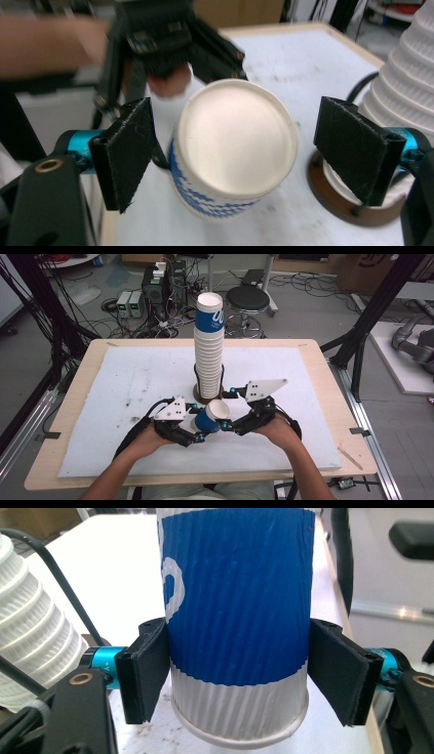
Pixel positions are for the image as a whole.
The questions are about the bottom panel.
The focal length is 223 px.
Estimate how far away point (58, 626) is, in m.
0.169
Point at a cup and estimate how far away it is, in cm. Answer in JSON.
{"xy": [235, 611], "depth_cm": 7.2}
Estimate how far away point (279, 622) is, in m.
0.075
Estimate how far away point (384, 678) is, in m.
0.077
